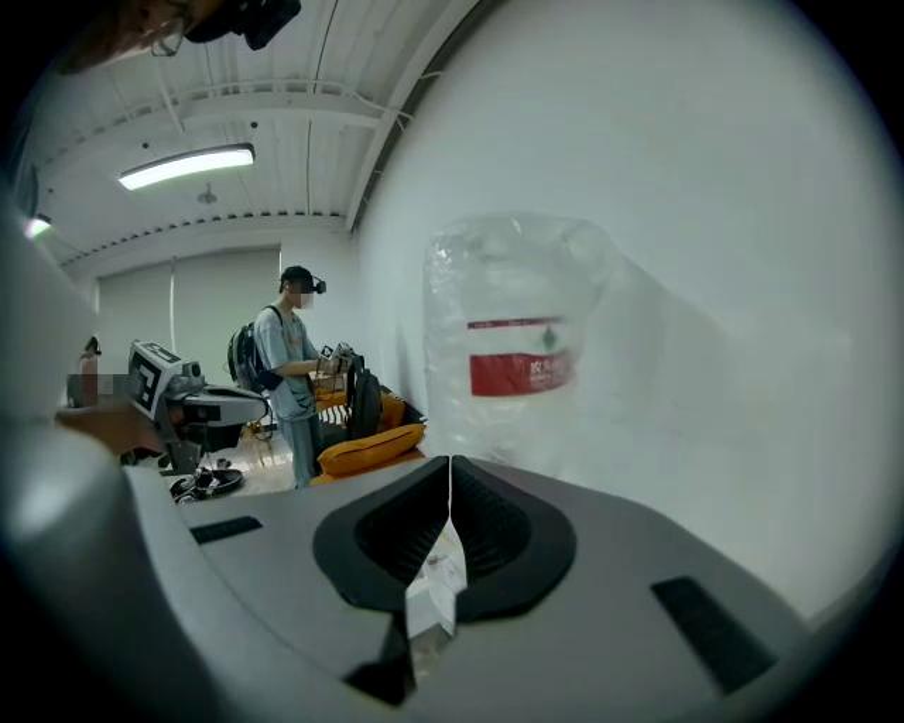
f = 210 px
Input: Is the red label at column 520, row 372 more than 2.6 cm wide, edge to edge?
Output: yes
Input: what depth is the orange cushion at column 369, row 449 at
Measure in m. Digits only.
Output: 0.864
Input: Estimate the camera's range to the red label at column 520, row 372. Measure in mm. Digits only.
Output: 256
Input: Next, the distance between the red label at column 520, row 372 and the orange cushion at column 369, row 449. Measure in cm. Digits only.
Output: 85.6
